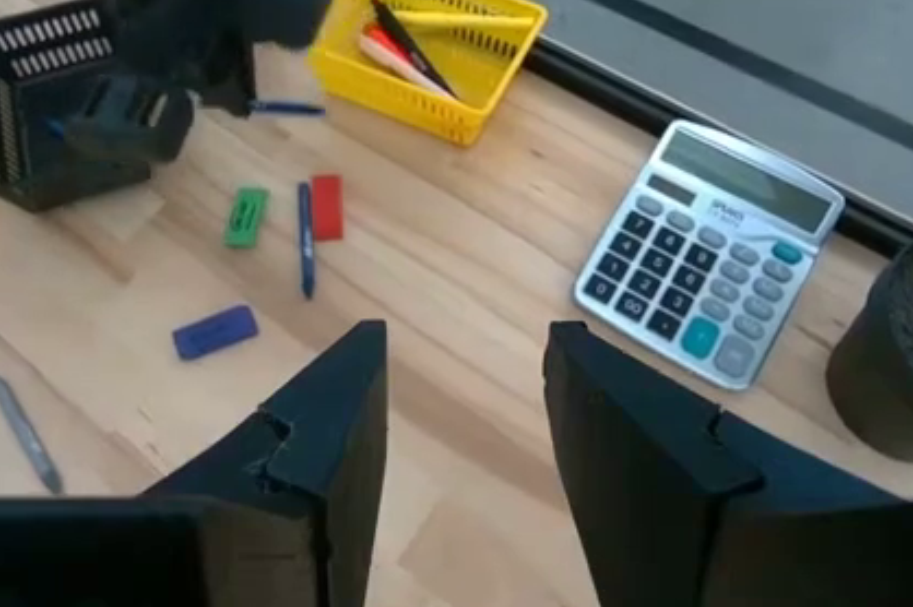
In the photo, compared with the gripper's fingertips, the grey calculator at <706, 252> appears higher.
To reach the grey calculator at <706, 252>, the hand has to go right.
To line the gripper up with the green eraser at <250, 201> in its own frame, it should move 12 centimetres to the left and 10 centimetres down.
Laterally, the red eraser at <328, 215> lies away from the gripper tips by 6 centimetres to the left.
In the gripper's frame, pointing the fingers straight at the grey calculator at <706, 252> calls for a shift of 18 centimetres to the right and 12 centimetres down.
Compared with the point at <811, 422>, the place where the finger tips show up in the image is higher.
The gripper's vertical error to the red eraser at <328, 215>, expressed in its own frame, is 11 centimetres down.
